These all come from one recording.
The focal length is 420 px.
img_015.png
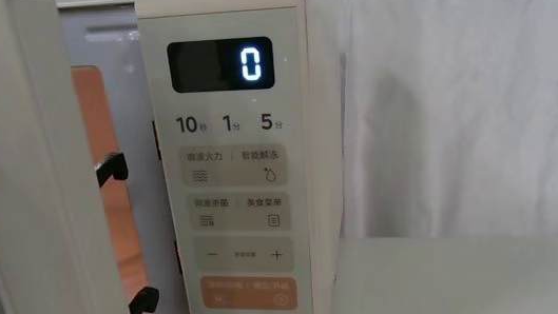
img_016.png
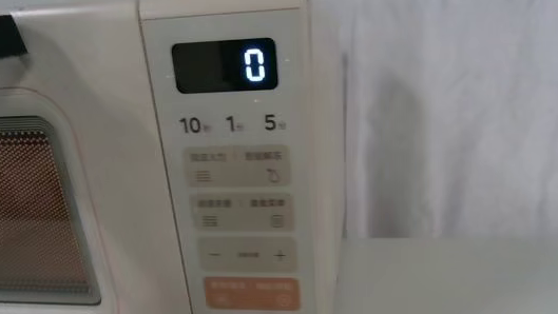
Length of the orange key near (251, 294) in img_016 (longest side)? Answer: approx. 5.9cm
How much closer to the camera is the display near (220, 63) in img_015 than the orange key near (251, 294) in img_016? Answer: 4.9cm
